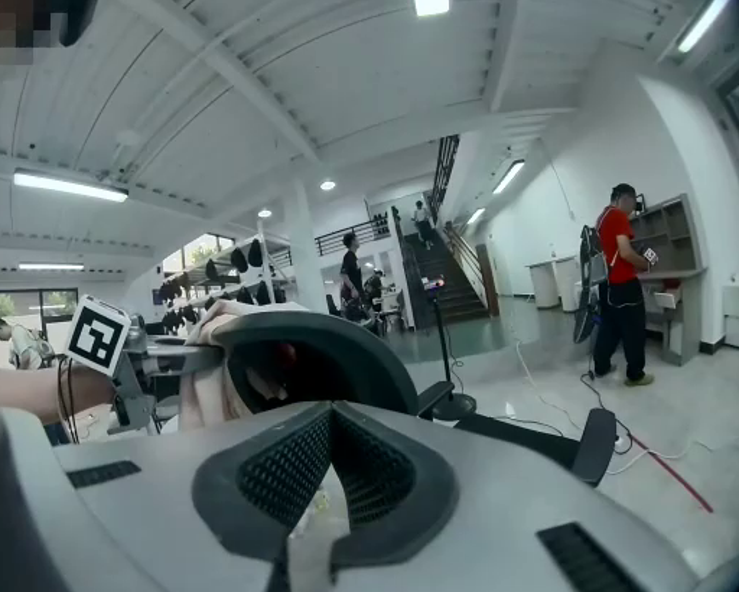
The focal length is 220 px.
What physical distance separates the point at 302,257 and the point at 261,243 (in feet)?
1.83

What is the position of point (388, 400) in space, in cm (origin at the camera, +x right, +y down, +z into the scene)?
(1.8, 8.7, 17.3)

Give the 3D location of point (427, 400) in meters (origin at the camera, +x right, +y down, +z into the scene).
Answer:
(0.229, 0.393, 0.785)

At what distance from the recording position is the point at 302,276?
92.62 inches

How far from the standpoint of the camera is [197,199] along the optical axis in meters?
2.35

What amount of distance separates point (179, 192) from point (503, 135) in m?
4.49

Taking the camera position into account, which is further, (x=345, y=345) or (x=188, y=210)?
(x=188, y=210)

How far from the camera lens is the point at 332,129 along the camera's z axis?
200.8cm

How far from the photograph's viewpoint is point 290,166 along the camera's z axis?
2.34 m

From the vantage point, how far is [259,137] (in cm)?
179.0

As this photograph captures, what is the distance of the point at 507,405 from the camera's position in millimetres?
1649

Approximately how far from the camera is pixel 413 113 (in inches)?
79.34

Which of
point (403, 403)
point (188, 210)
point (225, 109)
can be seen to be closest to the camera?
point (403, 403)

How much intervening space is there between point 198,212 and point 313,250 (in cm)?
195.0

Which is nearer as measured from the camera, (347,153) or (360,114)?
(360,114)

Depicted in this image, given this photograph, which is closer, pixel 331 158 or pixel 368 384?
pixel 368 384

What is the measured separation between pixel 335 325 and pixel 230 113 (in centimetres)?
234.4

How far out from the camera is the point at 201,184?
2088 mm

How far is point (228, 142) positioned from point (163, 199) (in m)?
1.27

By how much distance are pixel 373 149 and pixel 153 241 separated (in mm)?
4107

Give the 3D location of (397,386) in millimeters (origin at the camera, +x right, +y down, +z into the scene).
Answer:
(24, 72, 168)

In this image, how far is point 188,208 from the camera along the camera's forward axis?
230.6 centimetres

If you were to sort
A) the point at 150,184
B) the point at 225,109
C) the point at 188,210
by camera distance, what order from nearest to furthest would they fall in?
the point at 225,109, the point at 150,184, the point at 188,210
